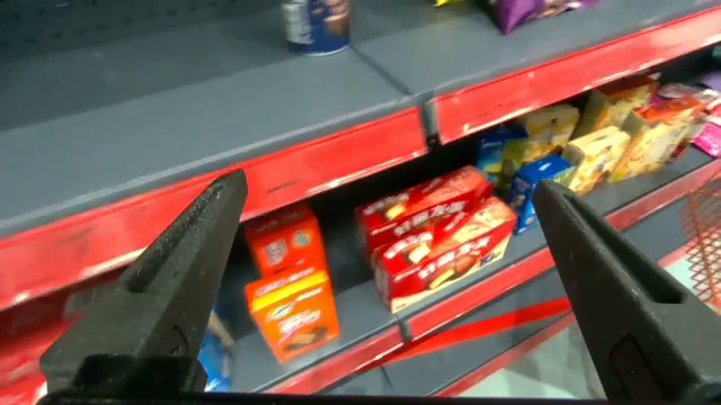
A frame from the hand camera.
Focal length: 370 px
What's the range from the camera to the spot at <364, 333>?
60.0 cm
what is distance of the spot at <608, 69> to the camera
38.1 cm
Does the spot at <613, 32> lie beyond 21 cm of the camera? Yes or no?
yes
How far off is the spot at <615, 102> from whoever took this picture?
73.6 cm
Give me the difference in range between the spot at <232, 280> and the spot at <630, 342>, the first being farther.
58.1 cm
